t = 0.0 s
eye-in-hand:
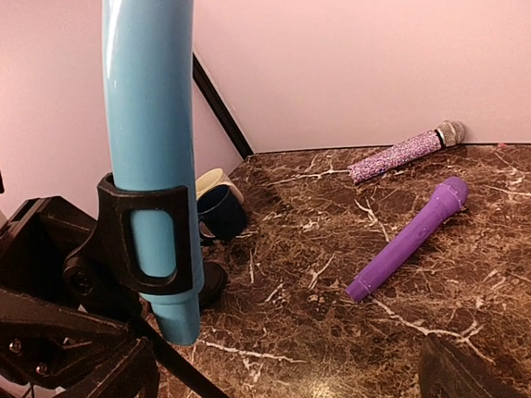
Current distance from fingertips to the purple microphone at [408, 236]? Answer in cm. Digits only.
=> 34.1
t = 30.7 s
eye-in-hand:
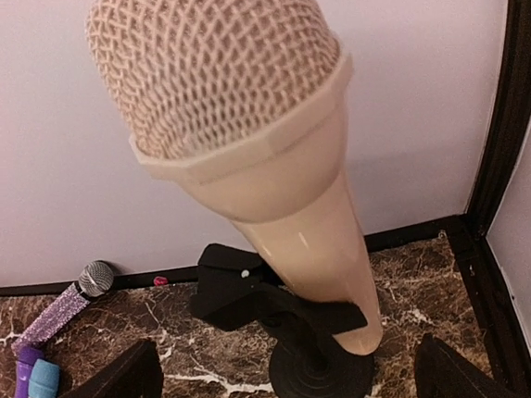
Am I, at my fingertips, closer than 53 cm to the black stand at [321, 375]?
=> yes
